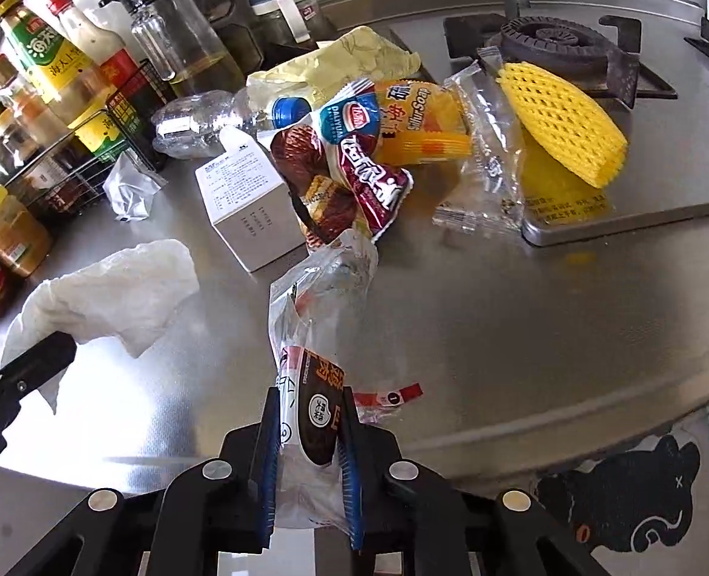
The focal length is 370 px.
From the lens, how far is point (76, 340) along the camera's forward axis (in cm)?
14.5

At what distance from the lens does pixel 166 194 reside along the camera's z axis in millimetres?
302

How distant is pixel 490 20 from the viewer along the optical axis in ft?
0.847

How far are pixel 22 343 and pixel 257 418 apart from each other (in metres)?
0.121

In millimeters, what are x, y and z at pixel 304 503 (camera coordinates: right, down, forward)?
(-12, 59, 90)

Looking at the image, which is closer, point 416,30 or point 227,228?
point 227,228

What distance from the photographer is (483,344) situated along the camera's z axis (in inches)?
6.14

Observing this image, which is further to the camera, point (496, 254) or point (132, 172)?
point (132, 172)

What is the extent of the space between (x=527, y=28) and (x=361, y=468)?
15.96 inches

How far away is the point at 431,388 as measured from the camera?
5.94 inches

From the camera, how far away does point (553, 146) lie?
0.581 feet

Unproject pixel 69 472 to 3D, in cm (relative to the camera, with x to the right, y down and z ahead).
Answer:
(-17.7, 11.6, 16.2)

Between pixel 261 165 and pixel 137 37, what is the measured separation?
224mm

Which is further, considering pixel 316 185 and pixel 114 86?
pixel 114 86

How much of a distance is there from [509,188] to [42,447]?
34.2 cm

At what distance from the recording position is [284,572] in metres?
0.740

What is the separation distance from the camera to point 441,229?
197 mm

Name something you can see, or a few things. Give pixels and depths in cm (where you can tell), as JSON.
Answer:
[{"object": "yellow foam net", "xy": [560, 123]}, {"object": "white carton", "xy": [246, 202], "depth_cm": 18.1}, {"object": "clear plastic food wrapper", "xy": [318, 299]}, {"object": "gas stove", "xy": [560, 45], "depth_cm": 23.6}, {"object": "crushed clear bottle", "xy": [209, 123]}]
